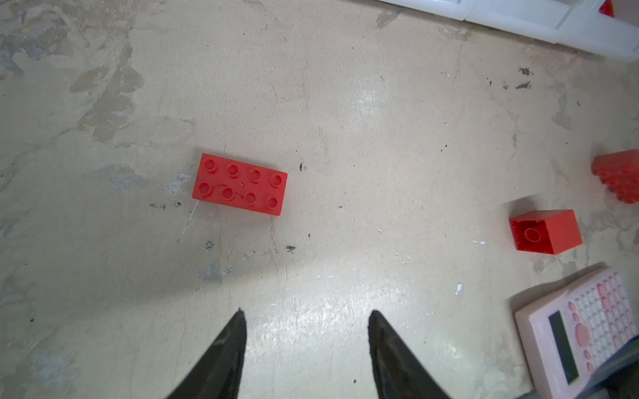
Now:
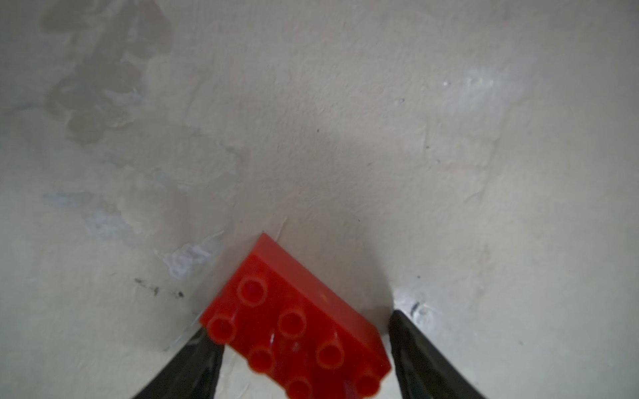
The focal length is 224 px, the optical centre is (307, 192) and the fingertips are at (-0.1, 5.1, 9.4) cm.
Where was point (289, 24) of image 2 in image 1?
[198, 62]
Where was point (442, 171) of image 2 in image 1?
[286, 102]
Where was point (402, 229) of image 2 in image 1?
[280, 132]
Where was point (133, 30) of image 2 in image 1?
[122, 81]
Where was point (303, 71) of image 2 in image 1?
[210, 79]
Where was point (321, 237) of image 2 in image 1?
[244, 148]
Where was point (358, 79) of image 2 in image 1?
[236, 76]
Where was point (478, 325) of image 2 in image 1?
[332, 164]
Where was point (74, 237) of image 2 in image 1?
[106, 194]
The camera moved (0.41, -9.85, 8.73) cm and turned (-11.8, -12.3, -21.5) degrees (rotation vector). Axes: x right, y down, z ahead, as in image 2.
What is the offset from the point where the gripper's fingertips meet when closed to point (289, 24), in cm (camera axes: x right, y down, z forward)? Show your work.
Match in image 1: (198, 62)
Lens distortion: small, but non-square pixels can throw off triangulation
Estimated depth ≈ 8.2 cm
Right of the camera ≈ -0.6 cm
Down from the camera ≈ -5.7 cm
From the fingertips = (right, down, depth) − fingertips = (-0.6, -5.7, 8.2) − (-0.1, 5.1, 9.4) = (-0.5, -10.8, -1.2) cm
Would closing now pinch that exact spot? no
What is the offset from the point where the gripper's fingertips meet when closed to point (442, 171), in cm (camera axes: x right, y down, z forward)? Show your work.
Match in image 1: (286, 102)
Lens distortion: small, but non-square pixels can throw off triangulation
Estimated depth ≈ 8.8 cm
Right of the camera = (x − centre x) × depth ÷ focal length = (442 − 307) × 8.8 ÷ 224 = 5.3 cm
Down from the camera = (y − centre y) × depth ÷ focal length = (171 − 192) × 8.8 ÷ 224 = -0.8 cm
From the fingertips = (right, down, depth) − fingertips = (5.3, -0.8, 8.8) − (-0.1, 5.1, 9.4) = (5.4, -5.9, -0.6) cm
Would closing now pinch that exact spot? no
